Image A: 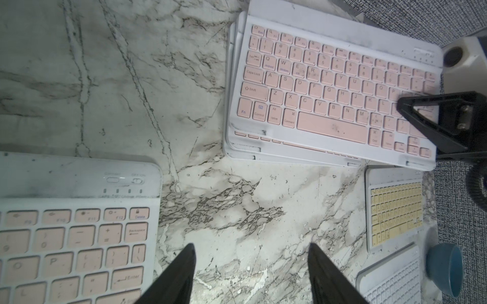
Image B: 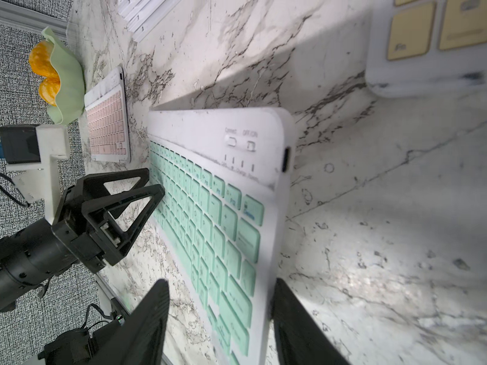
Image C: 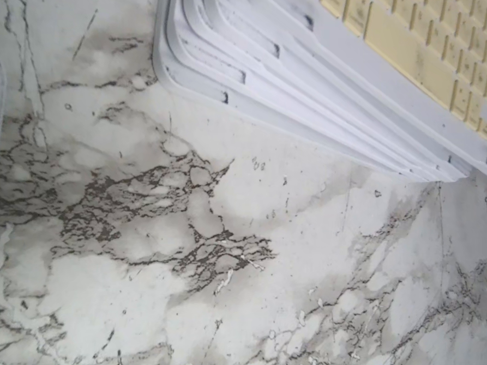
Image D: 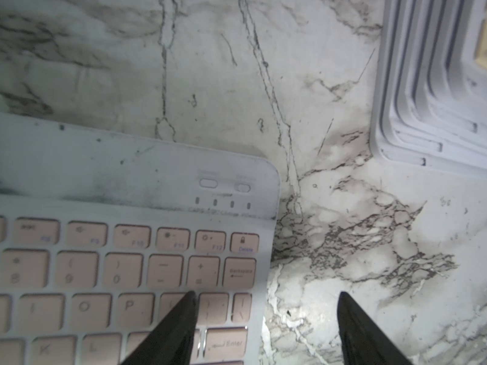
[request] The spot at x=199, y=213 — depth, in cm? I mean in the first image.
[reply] Close to 16.9 cm.
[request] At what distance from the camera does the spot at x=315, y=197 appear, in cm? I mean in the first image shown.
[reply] I'd say 25.0 cm.
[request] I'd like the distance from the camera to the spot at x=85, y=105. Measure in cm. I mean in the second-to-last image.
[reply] 12.7 cm from the camera.
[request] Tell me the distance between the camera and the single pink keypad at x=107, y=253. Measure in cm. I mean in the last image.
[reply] About 8.9 cm.
